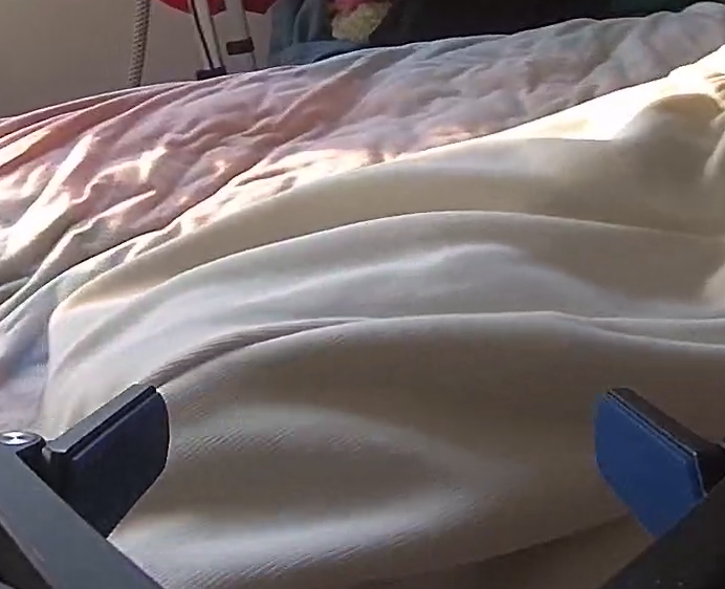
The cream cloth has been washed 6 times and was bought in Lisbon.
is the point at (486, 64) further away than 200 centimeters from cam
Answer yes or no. no
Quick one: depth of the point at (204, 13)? Roughly 114.0 centimeters.
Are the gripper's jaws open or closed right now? Open, with nothing between them
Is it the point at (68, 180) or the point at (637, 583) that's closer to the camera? It looks like the point at (637, 583) is nearer.
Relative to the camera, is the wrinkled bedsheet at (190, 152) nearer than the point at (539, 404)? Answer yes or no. no
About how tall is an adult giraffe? An adult giraffe is usually about 4.3 to 5.5 metres tall.
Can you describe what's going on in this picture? A two-fingered gripper is facing a large piece of cream fabric lying in soft folds. Behind it is a crumpled, pastel-coloured cloth with bright light falling across parts of it. At the very top there are a pale wall, a ribbed tube, some metal poles and a few dark items.
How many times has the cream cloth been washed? 6 times
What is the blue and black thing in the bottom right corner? It is one of the gripper's fingers, with a blue pad on it.
